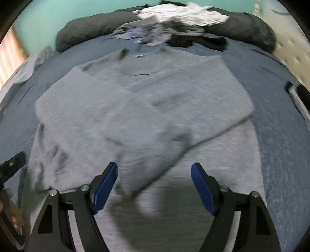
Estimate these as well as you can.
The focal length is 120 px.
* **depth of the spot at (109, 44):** 43.0 centimeters
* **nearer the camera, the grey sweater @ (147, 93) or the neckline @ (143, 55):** the grey sweater
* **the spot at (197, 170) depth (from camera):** 9.8 centimeters
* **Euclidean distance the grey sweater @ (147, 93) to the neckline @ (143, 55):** 20.3 centimeters
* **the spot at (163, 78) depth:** 21.6 centimeters
